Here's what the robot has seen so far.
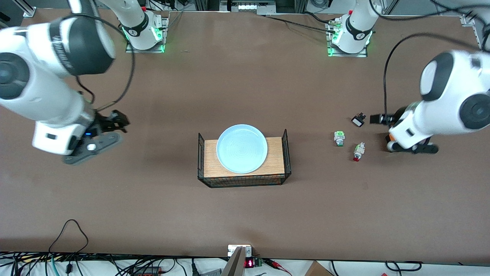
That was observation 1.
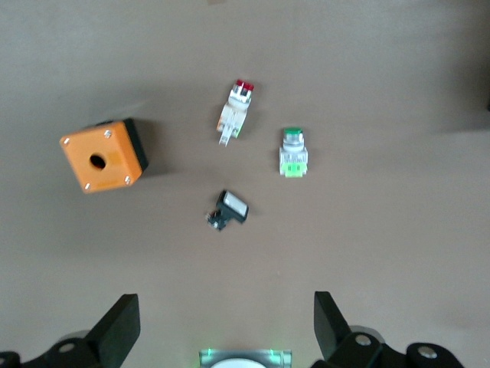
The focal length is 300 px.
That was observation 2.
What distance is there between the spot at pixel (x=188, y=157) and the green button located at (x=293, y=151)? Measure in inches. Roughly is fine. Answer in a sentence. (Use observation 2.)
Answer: I'd say 6 inches.
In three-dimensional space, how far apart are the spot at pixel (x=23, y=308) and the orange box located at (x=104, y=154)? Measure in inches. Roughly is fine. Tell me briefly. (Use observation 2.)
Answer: Around 18 inches.
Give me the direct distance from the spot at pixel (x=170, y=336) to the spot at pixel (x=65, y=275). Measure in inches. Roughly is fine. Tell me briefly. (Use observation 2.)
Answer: Roughly 9 inches in a straight line.
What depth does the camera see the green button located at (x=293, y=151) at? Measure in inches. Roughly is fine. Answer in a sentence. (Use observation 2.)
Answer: I'd say 16 inches.
